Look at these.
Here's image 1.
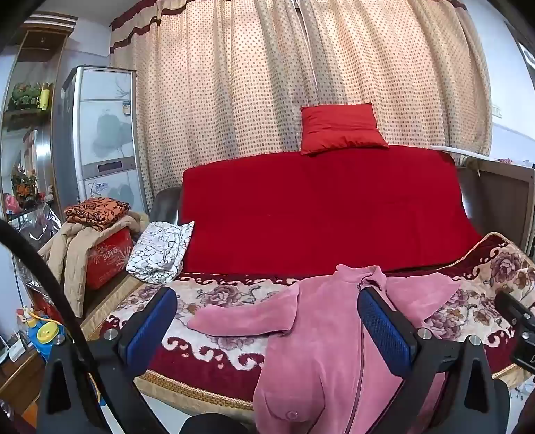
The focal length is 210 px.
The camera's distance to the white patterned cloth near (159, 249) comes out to 82 centimetres.
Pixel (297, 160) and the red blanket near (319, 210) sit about 25 centimetres from each other.
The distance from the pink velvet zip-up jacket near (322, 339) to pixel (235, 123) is 111 centimetres.
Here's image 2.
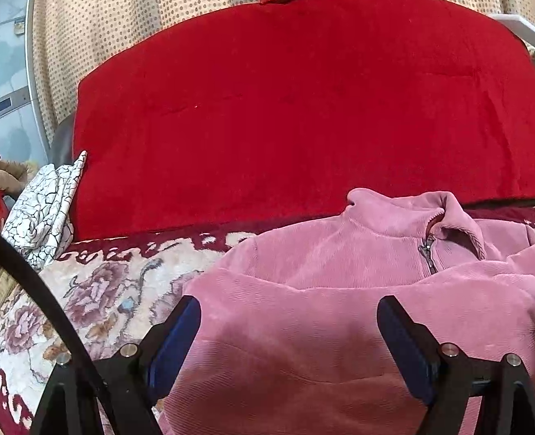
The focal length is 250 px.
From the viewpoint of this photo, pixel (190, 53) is 47 centimetres away.
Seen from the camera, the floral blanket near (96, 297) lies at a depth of 29 centimetres.
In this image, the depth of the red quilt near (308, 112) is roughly 41 centimetres.
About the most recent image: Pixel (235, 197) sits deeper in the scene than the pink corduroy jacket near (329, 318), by 26 centimetres.
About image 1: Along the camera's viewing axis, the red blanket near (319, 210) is 83 centimetres out.
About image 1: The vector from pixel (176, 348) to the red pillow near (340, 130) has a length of 103 centimetres.
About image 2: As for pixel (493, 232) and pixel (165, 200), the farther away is pixel (165, 200).
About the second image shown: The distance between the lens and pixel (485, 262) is 16 centimetres.
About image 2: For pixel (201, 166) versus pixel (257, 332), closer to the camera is pixel (257, 332).
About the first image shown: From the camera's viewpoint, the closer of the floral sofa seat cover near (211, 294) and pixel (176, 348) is pixel (176, 348).
